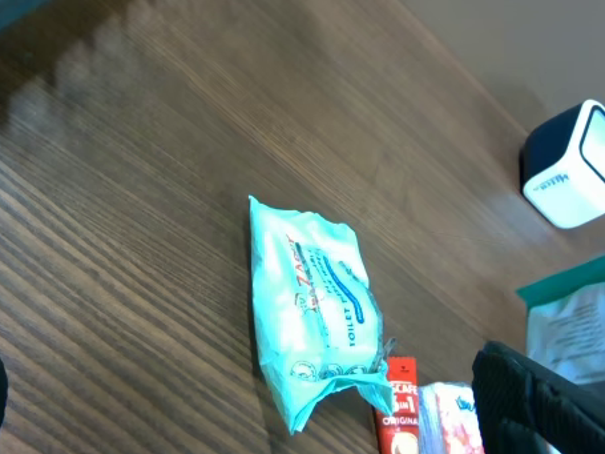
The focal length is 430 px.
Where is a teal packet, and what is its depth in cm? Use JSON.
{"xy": [318, 316], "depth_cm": 20.8}
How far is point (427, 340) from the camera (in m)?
0.302
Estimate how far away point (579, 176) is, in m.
0.457
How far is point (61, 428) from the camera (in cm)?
16.6
